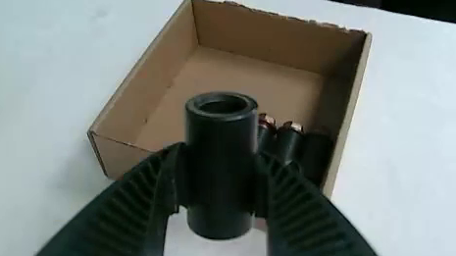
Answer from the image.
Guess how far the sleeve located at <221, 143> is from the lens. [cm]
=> 12.3 centimetres
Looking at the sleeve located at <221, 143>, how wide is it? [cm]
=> 2.0 centimetres
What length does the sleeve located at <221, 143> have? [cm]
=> 4.5 centimetres
